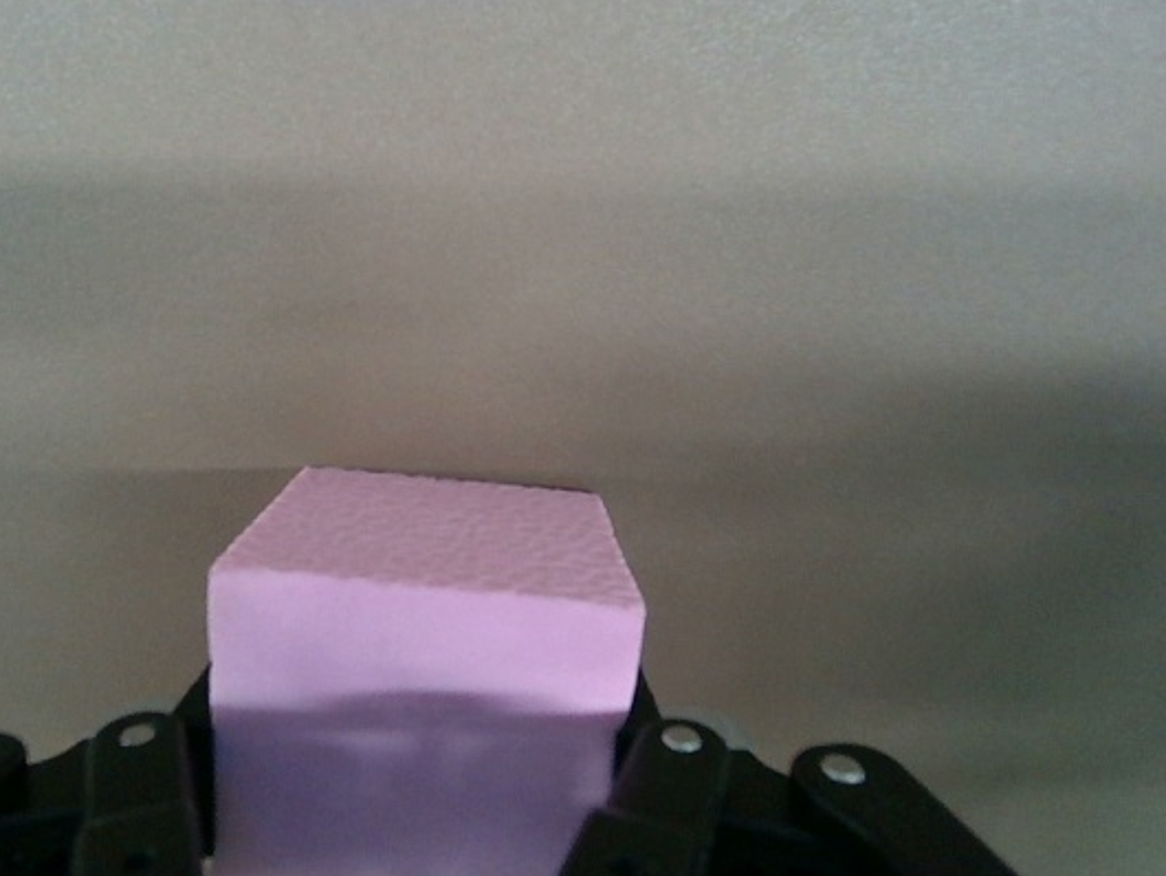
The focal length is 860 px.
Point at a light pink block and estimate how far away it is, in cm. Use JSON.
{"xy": [427, 637], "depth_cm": 11.1}
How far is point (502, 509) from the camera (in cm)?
14.9
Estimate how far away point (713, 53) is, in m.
0.145
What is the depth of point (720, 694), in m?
0.186
